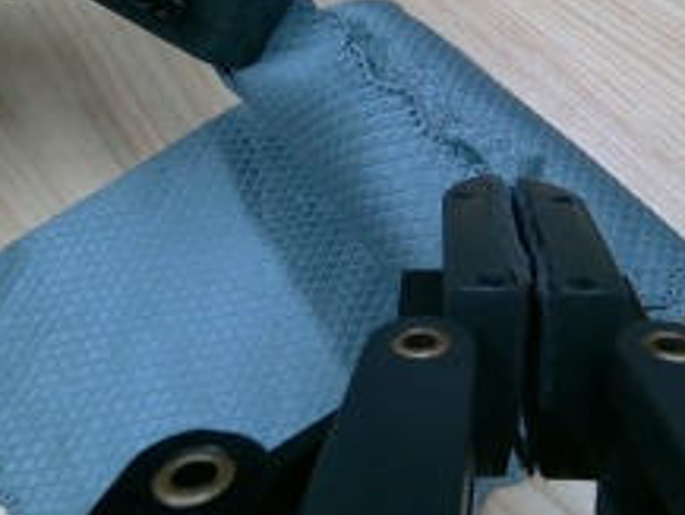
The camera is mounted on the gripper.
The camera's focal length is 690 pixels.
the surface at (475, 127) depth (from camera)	4.5 inches.
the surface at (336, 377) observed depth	5.7 inches.
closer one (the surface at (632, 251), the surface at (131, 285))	The surface at (632, 251).
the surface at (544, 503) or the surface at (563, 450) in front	The surface at (563, 450).
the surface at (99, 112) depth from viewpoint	8.3 inches.
